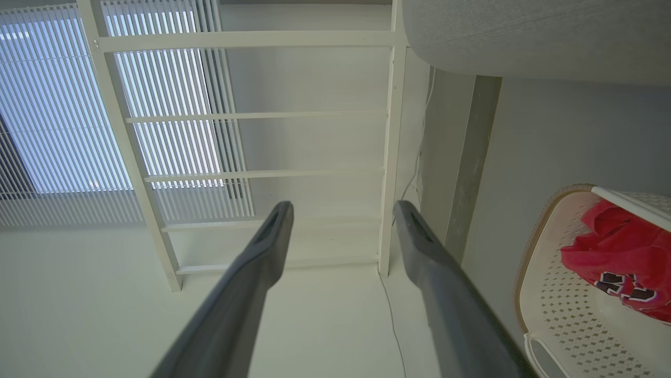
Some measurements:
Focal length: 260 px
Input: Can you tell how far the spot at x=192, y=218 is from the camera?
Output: 1080 millimetres
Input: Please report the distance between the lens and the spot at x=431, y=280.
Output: 75 millimetres
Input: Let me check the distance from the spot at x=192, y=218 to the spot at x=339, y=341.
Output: 786 millimetres
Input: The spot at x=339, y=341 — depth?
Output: 979 millimetres
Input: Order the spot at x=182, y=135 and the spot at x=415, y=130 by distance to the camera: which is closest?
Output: the spot at x=182, y=135
